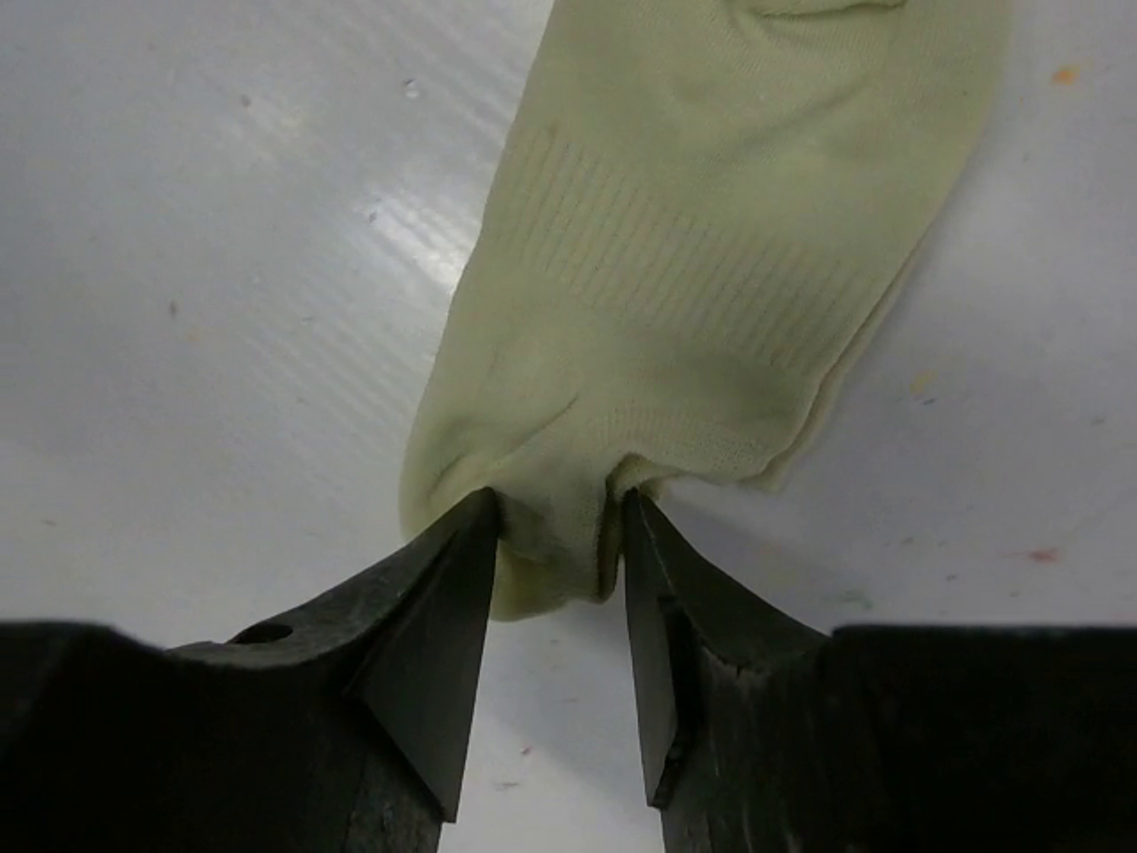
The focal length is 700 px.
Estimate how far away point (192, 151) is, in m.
0.148
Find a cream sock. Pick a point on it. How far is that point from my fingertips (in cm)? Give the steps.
Where the fingertips would meet: at (557, 509), depth: about 14.9 cm
Cream sock: at (723, 178), depth: about 13.0 cm
Ahead = object depth - fingertip depth = 13.0 - 14.9 = -1.9 cm
Right of the fingertips: about 3.2 cm
Down from the fingertips: about -6.4 cm
Straight-line distance = sqrt(ahead^2 + right^2 + down^2) = sqrt((-1.9)^2 + 3.2^2 + (-6.4)^2) = 7.4 cm
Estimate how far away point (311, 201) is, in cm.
14.7
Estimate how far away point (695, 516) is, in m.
0.156
